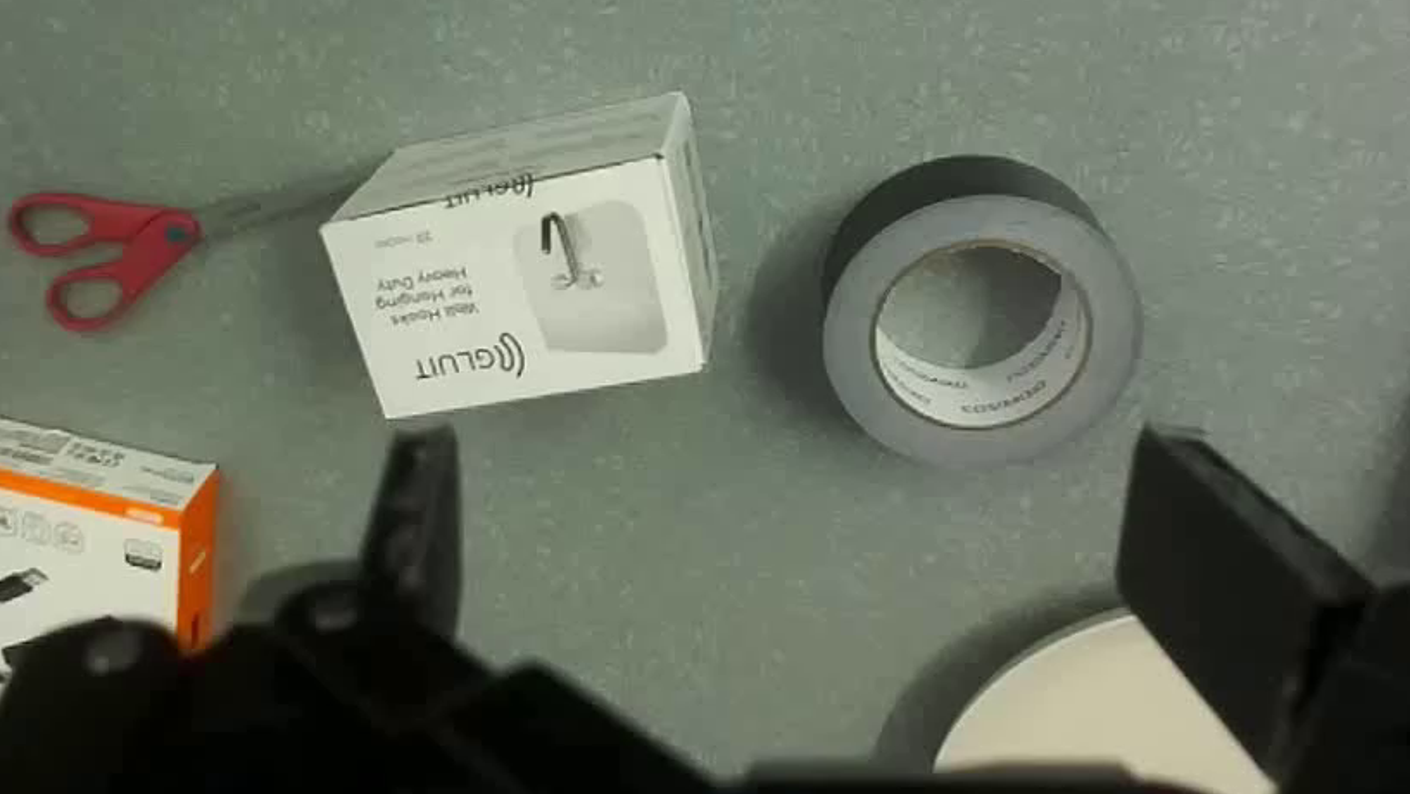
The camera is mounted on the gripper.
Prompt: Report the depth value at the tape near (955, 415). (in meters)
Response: 0.511 m.

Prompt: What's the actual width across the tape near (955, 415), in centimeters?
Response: 11.4 cm.

